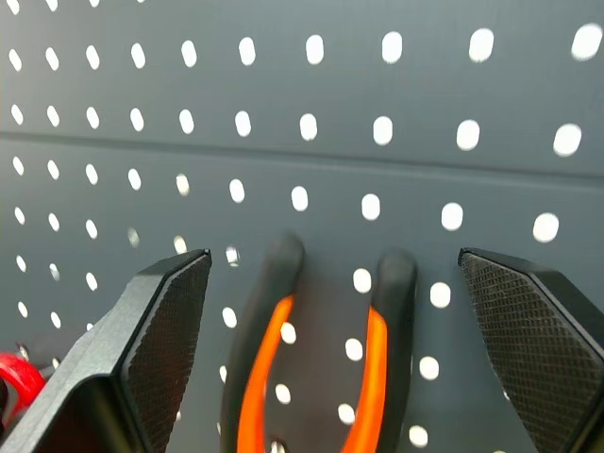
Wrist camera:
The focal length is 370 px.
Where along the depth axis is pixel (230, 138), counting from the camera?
about 125 mm
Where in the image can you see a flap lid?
I don't see the flap lid anywhere in the frame.
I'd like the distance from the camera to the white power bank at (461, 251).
I can't find the white power bank in this picture.
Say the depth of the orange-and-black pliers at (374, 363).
about 96 mm
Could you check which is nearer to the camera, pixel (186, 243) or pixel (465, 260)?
pixel (465, 260)
